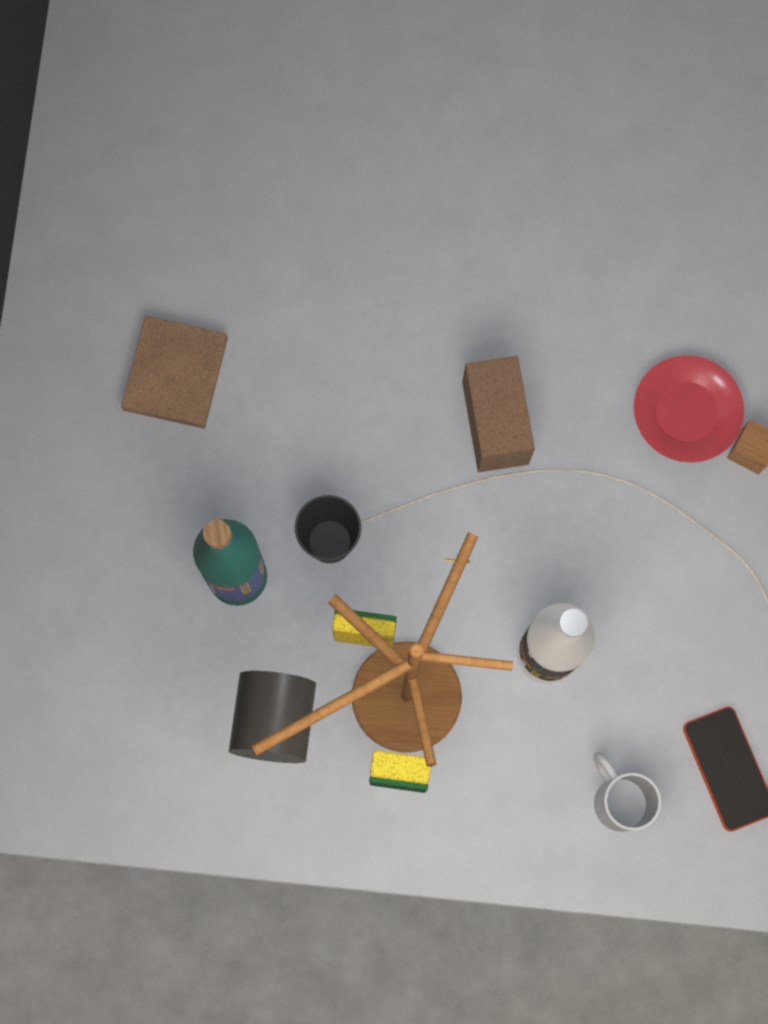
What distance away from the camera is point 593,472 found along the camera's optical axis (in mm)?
2236

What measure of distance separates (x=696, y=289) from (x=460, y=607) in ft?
1.731

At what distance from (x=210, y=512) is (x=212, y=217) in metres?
0.399

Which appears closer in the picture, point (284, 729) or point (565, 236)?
point (284, 729)

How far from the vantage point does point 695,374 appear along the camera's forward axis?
225.7cm

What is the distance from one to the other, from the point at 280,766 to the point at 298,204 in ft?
2.430

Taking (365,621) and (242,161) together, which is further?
(242,161)

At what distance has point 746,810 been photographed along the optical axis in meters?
2.150

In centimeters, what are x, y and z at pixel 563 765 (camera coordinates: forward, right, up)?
(216.7, 22.4, -31.6)

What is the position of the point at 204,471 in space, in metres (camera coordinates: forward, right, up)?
(2.237, -0.231, 0.052)

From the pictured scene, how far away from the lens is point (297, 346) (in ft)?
7.450

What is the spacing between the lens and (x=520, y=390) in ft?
7.116

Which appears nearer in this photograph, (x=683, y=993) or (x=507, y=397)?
(x=507, y=397)

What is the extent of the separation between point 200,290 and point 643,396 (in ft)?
1.955

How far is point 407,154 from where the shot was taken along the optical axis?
7.624 ft

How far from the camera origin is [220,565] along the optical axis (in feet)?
6.530

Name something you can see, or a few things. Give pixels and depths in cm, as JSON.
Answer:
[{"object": "bottle", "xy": [230, 561], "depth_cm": 198.7}, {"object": "box", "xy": [498, 414], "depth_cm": 216.3}]

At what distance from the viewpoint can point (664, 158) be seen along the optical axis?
232.5 cm
